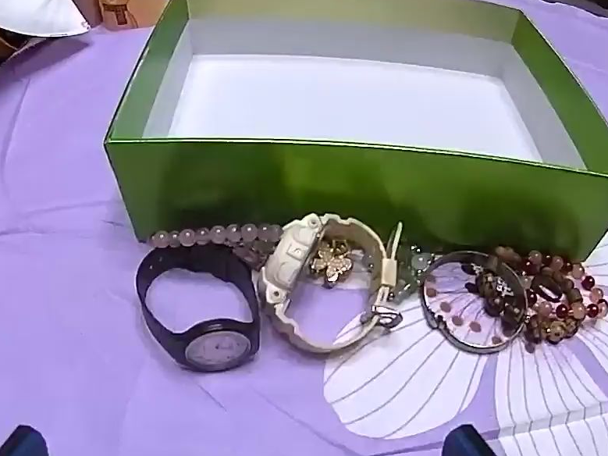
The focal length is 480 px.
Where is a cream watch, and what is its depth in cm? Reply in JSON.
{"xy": [301, 234], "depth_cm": 21.0}
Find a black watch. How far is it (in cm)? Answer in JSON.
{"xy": [218, 343], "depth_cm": 20.6}
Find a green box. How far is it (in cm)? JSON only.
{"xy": [288, 33], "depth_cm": 34.3}
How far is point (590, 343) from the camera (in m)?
0.216
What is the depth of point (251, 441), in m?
0.203
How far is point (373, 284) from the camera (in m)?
0.233
